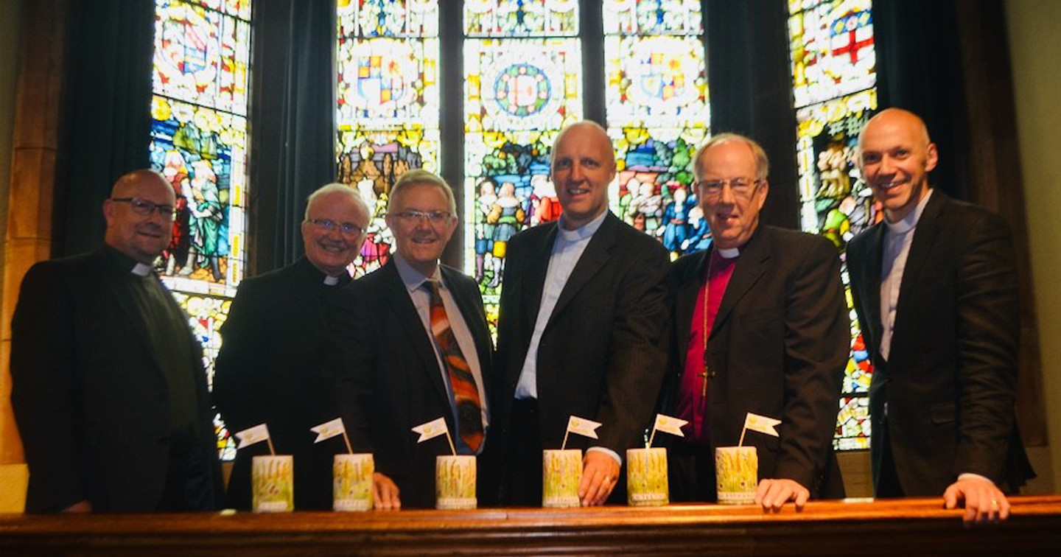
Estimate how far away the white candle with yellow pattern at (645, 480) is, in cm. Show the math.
Edge pixels: (648, 447), (648, 506)
True size: about 13.3 cm
Apparent size = 506 - 447 = 59 px
Focal length: about 1110 px
Distance = focal length * true size / apparent size = 1110 * 13.3 / 59 = 250.2 cm
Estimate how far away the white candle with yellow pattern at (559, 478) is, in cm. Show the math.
Edge pixels: (562, 449), (562, 508)
True size: about 13.6 cm
Apparent size = 508 - 449 = 59 px
Distance = focal length * true size / apparent size = 1110 * 13.6 / 59 = 255.9 cm
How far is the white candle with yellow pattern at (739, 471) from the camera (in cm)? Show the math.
Edge pixels: (736, 446), (736, 504)
True size: about 13.1 cm
Apparent size = 504 - 446 = 58 px
Distance = focal length * true size / apparent size = 1110 * 13.1 / 58 = 250.7 cm
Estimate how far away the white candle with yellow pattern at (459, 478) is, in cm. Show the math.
Edge pixels: (456, 455), (456, 509)
True size: about 12.6 cm
Apparent size = 509 - 455 = 54 px
Distance = focal length * true size / apparent size = 1110 * 12.6 / 54 = 259.0 cm
